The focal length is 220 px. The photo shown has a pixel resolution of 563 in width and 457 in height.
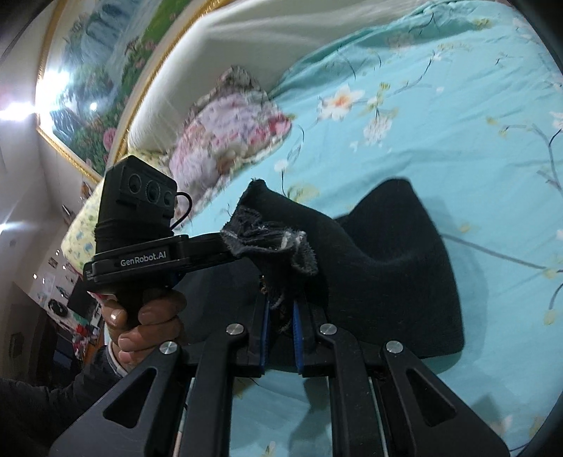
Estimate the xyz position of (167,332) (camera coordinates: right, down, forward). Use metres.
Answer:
(-0.080, 0.071, 0.129)

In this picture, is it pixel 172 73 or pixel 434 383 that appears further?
pixel 172 73

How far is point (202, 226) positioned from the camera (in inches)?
19.24

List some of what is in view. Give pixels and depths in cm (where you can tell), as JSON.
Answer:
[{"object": "pants", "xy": [387, 274]}, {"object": "sheet", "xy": [457, 123]}, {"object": "flowered pillow", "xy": [225, 137], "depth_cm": 48.3}, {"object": "white headboard", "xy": [282, 42]}, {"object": "framed painting", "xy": [99, 60]}]

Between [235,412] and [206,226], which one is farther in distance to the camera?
[206,226]

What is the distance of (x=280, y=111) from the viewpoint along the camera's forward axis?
18.06 inches

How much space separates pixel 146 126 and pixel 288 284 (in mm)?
798

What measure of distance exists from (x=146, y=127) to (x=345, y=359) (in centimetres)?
84.4

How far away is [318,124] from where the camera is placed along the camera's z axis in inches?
14.43

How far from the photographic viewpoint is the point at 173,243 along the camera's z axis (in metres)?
0.115

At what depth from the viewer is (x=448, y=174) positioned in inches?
5.20

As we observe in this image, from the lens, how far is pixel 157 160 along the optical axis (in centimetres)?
68.7

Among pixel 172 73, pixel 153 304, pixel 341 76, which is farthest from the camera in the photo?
pixel 172 73

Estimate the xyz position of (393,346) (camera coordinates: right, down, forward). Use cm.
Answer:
(4.2, 4.2, 6.4)

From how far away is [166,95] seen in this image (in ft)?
1.661

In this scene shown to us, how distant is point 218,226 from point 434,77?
1.512 feet

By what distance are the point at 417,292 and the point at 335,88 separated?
43.8cm

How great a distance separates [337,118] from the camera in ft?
1.082
